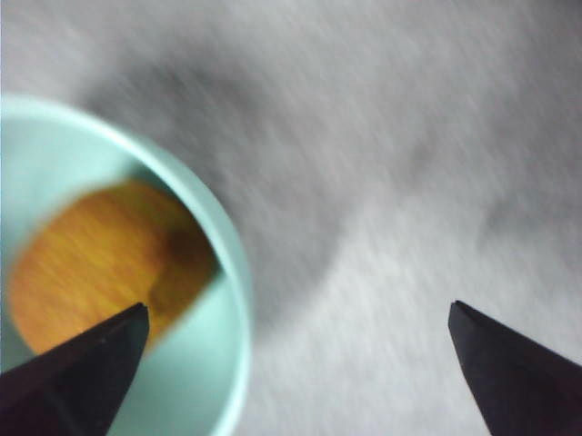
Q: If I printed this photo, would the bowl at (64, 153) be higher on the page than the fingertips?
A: Yes.
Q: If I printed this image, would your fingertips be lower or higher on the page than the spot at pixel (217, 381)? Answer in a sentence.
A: In the image, the fingertips appear higher than the spot at pixel (217, 381).
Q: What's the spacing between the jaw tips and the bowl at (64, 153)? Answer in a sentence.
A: Measured at the fingertips, my distance to the bowl at (64, 153) is 9.4 cm.
